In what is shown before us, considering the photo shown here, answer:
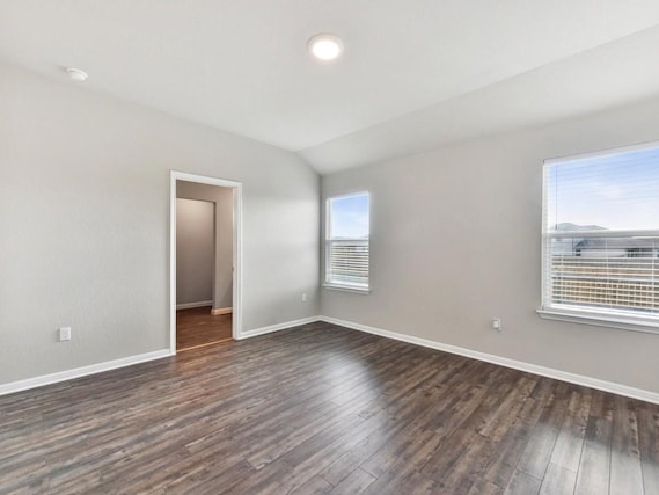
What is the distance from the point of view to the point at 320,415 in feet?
7.75

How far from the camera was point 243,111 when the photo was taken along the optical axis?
349 cm

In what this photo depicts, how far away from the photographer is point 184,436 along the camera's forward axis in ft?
6.83

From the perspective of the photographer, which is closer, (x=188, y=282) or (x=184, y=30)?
(x=184, y=30)

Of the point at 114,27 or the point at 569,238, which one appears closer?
the point at 114,27

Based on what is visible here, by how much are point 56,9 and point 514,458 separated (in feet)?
13.3

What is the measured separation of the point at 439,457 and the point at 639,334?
2.19 metres

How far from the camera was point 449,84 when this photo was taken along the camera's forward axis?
2800 mm

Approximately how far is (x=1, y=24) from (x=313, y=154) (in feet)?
11.2

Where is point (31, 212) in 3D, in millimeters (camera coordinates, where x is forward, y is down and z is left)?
(2773, -312, 2670)

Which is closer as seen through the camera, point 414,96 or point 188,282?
point 414,96

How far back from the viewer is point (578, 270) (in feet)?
9.77

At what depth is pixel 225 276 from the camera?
6.20 metres

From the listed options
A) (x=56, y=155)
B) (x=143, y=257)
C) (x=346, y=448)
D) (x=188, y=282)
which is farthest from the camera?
(x=188, y=282)

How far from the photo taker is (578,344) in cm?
291

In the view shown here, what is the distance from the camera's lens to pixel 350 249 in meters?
5.01

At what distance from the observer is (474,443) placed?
2020mm

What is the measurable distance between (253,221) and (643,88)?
4255 millimetres

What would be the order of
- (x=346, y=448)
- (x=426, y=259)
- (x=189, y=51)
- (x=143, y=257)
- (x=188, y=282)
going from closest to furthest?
(x=346, y=448)
(x=189, y=51)
(x=143, y=257)
(x=426, y=259)
(x=188, y=282)

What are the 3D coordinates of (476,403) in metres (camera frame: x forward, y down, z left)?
(2.53, 1.29, -1.21)

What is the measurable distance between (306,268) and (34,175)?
343 centimetres

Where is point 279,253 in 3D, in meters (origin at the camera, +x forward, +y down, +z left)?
(4.77, 0.09, 0.77)

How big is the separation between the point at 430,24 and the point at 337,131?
2.08 metres
